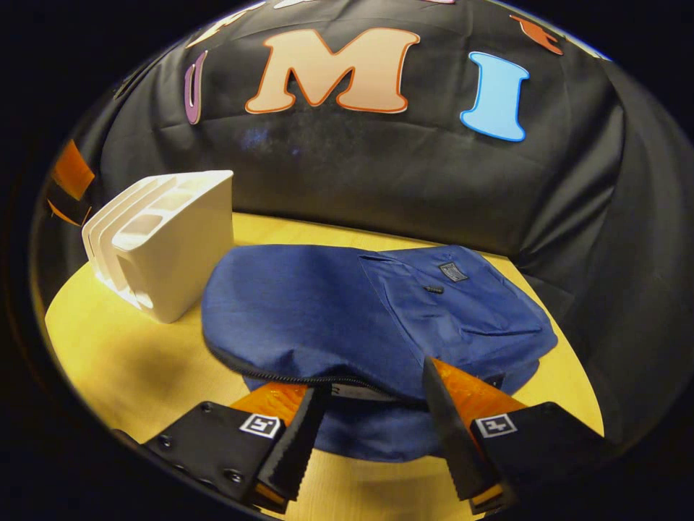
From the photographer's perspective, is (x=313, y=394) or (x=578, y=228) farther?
(x=578, y=228)

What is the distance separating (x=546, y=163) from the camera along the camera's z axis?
34.7cm

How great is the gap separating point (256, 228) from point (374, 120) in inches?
14.84

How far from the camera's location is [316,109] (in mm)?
402

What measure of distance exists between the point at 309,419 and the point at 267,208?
0.571 meters

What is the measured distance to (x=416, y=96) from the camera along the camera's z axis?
1.158 feet

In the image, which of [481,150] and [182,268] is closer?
[182,268]

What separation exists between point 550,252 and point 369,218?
519mm

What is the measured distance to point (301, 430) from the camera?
0.069m

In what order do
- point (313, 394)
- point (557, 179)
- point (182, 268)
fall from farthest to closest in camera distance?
point (557, 179) > point (182, 268) > point (313, 394)

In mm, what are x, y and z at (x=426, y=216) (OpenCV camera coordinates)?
(178, -115, 498)

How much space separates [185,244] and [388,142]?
0.428 meters

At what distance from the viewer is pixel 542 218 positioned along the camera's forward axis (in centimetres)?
42.1

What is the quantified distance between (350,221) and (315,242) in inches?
4.46

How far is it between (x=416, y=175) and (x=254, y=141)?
39.4 centimetres

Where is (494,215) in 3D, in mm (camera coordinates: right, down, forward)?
(343, -125, 456)

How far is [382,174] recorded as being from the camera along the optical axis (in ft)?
1.527

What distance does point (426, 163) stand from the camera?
43.1 cm

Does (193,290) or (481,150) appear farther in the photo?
(481,150)

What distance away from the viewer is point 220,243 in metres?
0.348

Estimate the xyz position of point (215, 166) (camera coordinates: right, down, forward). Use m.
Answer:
(-0.365, -0.285, 0.504)

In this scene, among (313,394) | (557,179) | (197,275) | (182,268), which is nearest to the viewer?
(313,394)

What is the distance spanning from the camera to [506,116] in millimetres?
323
